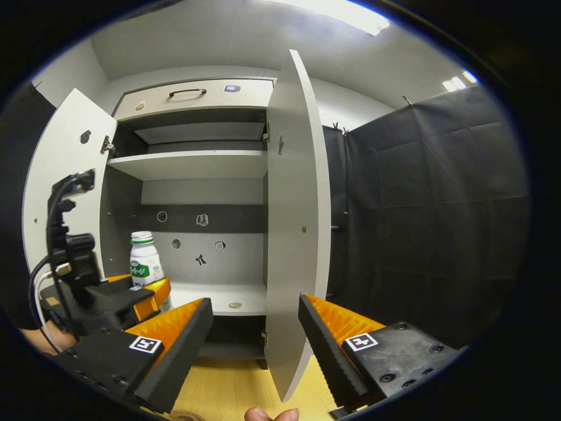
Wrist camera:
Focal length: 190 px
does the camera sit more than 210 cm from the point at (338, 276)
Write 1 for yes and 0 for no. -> 0
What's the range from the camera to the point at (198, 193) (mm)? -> 687 mm from the camera.
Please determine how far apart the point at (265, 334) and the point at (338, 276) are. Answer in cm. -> About 85.5 cm, straight-line.
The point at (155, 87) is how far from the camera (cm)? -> The depth is 37.9 cm.
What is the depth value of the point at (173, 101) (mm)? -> Estimated at 393 mm.
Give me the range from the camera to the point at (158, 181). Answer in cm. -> 64.6 cm.
